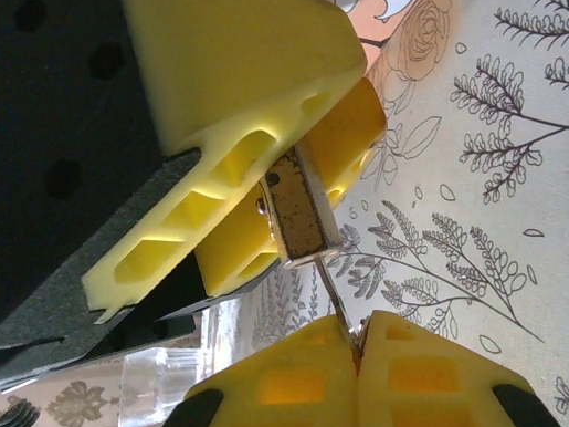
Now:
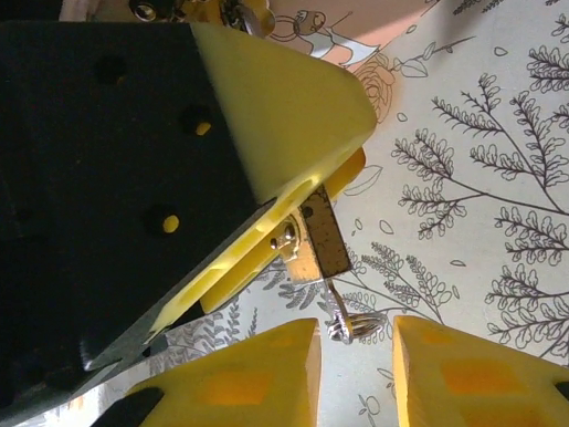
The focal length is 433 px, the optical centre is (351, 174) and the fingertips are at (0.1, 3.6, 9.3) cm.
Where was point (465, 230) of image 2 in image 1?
[542, 184]
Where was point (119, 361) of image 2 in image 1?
[60, 340]
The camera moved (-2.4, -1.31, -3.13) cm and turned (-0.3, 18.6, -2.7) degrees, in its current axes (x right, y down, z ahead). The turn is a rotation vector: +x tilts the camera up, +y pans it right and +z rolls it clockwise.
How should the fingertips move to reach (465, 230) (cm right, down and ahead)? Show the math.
Match in image 1: (542, 184)
Lens distortion: small
Corrected for the turn = (542, 184) rotated by (0.3, -18.6, 2.7) degrees = (390, 186)
Disparity in x = 390 - 465 = -75 px
Pixels from centre = 390 - 351 = 39 px
Depth = (focal length × move right - pixels from centre × move ahead) / disparity = (433 × (-2.4) - 39 × (-3.13)) / (-75) = (-1039.2 - (-122.07)) / (-75) = -917.13 / (-75) = 12.2 cm
Right of the camera = (x - centre x) × depth / focal length = (465 - 351) × 12.2 / 433 = 3.2 cm
Down from the camera = (y - centre y) × depth / focal length = (230 - 174) × 12.2 / 433 = 1.6 cm
From the fingertips = (right, down, depth) - fingertips = (3.2, 1.6, 12.2) - (0.1, 3.6, 9.3) = (3.1, -2.0, 2.9) cm
Between the fingers? no
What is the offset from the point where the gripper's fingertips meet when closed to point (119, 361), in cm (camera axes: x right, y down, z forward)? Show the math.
Match in image 1: (60, 340)
Lens distortion: small
Corrected for the turn = (60, 340) rotated by (0.3, -18.6, 2.7) degrees = (-224, 375)
Disparity in x = -224 - 119 = -343 px
Pixels from centre = -224 - 351 = -575 px
Depth = (focal length × move right - pixels from centre × move ahead) / disparity = (433 × (-2.4) - (-575) × (-3.13)) / (-343) = (-1039.2 - 1799.75) / (-343) = -2838.95 / (-343) = 8.3 cm
Right of the camera = (x - centre x) × depth / focal length = (119 - 351) × 8.3 / 433 = -4.4 cm
Down from the camera = (y - centre y) × depth / focal length = (361 - 174) × 8.3 / 433 = 3.6 cm
From the fingertips = (right, down, depth) - fingertips = (-4.4, 3.6, 8.3) - (0.1, 3.6, 9.3) = (-4.5, 0.0, -1.0) cm
Between the fingers? maybe
